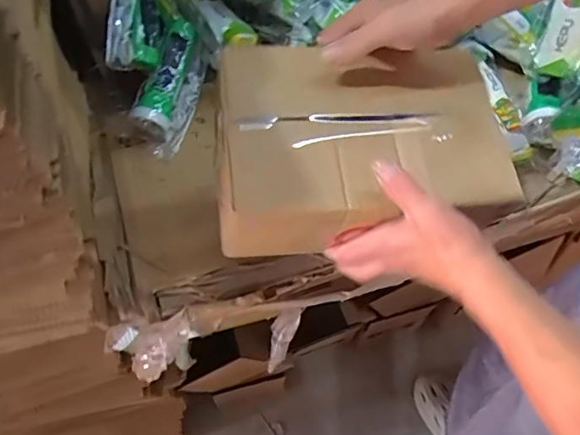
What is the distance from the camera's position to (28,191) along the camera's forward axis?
0.322 metres

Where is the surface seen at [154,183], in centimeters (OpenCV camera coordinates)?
(-18.2, -4.6, 66.2)

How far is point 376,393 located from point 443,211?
3.203ft

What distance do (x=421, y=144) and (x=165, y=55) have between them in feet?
1.376

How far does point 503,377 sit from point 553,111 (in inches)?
15.84

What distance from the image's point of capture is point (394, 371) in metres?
1.286

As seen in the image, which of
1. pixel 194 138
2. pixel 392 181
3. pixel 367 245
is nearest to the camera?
pixel 392 181

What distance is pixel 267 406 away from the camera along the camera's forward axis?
125.5 centimetres

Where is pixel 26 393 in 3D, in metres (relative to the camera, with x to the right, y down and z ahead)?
(-0.356, 0.239, 0.654)

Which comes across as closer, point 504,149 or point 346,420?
point 504,149

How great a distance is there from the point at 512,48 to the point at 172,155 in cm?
51.8

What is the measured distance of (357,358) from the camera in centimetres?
129.3

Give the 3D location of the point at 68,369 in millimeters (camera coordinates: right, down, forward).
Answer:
(-292, 200, 641)

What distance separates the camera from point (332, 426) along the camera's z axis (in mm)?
1246

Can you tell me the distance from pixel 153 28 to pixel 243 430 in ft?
3.157

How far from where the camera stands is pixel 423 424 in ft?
4.075

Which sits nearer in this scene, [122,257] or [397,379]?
[122,257]

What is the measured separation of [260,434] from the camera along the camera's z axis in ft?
4.052

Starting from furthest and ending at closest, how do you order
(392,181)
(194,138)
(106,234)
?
(194,138)
(106,234)
(392,181)

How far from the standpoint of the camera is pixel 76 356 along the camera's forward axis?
629 millimetres

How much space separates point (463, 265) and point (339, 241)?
0.387 ft

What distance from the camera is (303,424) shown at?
1251 mm

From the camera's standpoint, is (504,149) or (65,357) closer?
(504,149)
